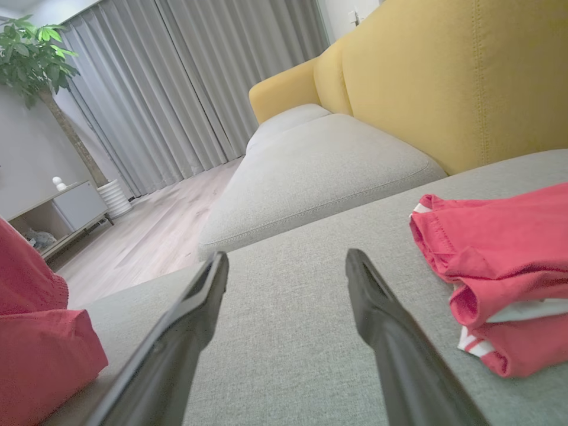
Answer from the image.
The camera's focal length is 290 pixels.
**Question:** Depth reading at point column 380, row 335?
**Answer:** About 0.074 m from the camera.

**Question:** which is nearer, point column 275, row 113 or point column 382, row 150
**Answer:** Point column 382, row 150 is the nearer one.

**Question:** Check: point column 33, row 121 nearer than 6 m to camera? (yes/no)
**Answer:** yes

**Question:** Can you tell how far point column 267, row 149 is from the camera?
**Answer:** 1.116 m from the camera.

**Question:** How far is point column 240, row 399 away from point column 267, row 149?
**Answer:** Close to 0.994 m.

